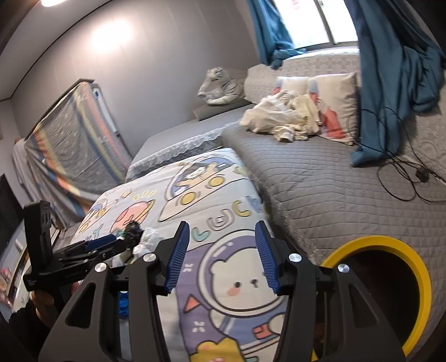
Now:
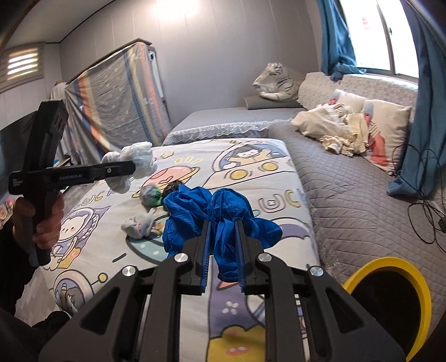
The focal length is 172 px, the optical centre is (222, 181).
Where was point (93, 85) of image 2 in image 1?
[49, 136]
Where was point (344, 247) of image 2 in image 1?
[317, 234]
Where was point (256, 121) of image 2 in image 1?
[208, 131]
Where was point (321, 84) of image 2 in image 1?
[263, 75]
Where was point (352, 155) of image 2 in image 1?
[306, 138]
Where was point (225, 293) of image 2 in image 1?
[191, 315]
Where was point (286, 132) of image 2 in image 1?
[237, 134]
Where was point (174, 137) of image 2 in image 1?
[135, 169]
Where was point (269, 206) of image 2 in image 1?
[218, 224]
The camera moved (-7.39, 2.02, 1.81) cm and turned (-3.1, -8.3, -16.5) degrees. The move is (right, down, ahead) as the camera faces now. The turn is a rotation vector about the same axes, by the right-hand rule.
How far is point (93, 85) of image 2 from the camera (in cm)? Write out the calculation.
Same point in image 1: (49, 136)
Lens distortion: too large to triangulate
Estimated depth ~ 151.8 cm
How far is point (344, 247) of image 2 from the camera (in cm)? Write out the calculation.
Same point in image 1: (317, 234)
Lens distortion: too large to triangulate
Estimated depth ~ 39.0 cm
